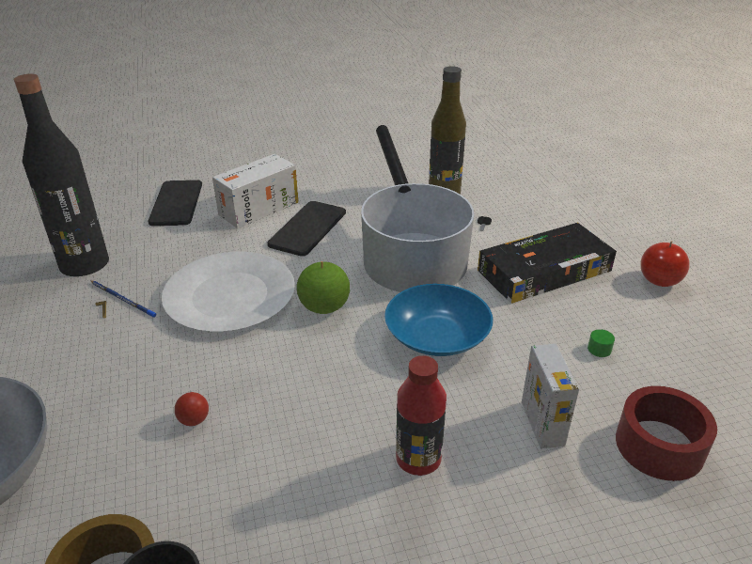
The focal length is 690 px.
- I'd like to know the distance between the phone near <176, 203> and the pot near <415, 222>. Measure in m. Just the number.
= 0.432
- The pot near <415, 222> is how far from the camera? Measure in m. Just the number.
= 1.143
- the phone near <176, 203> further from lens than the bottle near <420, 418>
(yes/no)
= Yes.
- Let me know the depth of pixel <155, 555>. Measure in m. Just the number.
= 0.587
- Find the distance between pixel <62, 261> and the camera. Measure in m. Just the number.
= 1.053
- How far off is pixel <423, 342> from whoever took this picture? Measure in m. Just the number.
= 0.935
